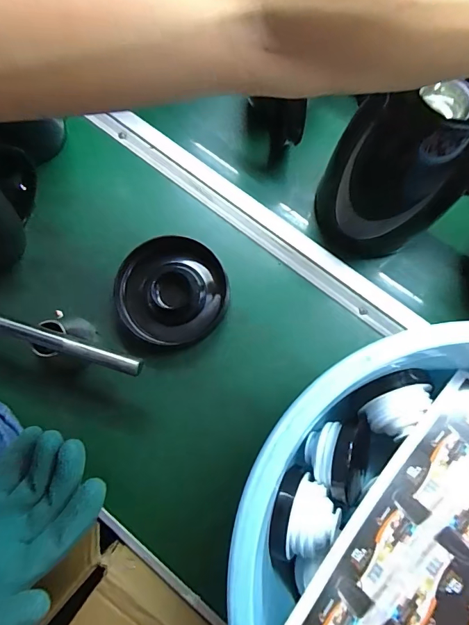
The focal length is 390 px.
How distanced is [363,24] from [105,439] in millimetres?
418

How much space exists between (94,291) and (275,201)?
0.250 m

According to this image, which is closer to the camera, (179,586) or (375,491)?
(375,491)

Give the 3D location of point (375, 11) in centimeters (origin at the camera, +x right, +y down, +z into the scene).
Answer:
(6.2, -13.2, 16.7)

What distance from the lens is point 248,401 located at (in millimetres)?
450

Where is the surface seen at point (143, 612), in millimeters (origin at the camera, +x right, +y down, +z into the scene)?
(-85, 279, 371)

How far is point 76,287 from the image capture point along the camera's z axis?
0.460 metres

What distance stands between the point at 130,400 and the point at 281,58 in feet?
1.192

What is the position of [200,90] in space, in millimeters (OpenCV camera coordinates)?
(-17, -110, 189)

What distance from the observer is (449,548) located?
12.18 inches

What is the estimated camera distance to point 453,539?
311 millimetres

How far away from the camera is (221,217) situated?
18.27 inches

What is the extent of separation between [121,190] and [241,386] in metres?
0.279

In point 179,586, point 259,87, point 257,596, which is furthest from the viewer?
point 179,586

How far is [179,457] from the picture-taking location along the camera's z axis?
44.2 centimetres

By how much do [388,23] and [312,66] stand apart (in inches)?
1.45

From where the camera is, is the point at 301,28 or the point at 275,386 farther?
the point at 275,386

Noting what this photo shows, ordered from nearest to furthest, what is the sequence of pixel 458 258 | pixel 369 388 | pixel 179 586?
1. pixel 369 388
2. pixel 179 586
3. pixel 458 258

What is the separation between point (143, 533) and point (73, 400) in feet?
0.516

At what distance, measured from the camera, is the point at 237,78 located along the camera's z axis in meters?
0.187

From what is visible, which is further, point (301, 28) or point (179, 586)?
point (179, 586)

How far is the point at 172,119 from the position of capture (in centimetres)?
49.3

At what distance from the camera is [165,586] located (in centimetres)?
39.5
